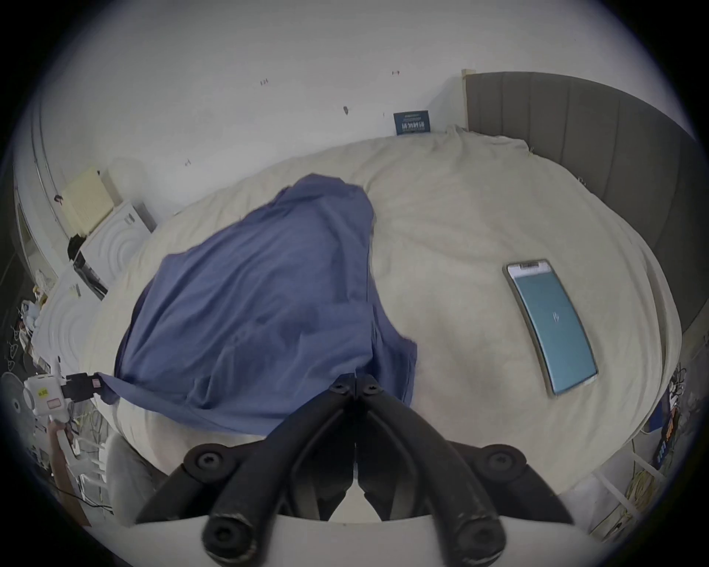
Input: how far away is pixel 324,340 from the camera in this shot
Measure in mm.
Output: It's about 194 millimetres away.
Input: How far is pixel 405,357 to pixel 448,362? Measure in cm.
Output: Close to 4.2 centimetres.
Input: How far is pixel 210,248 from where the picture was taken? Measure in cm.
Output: I'd say 39.2 centimetres.
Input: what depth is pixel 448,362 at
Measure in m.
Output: Maybe 0.177 metres.
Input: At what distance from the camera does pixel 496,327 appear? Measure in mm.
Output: Looks like 184 millimetres.
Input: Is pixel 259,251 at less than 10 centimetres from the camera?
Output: no
